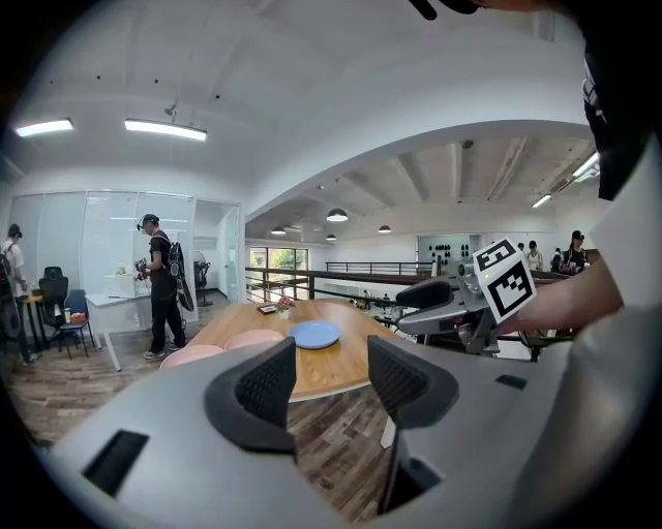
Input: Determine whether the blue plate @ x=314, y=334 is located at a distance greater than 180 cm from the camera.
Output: no
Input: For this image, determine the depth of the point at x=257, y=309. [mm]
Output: ~1056 mm
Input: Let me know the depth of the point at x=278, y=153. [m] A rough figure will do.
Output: ~2.26 m
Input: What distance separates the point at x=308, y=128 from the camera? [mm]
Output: ~1768 mm
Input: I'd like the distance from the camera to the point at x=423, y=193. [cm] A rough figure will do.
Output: ~499 cm
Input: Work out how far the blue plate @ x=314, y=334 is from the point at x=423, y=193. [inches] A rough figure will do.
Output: ~246 in
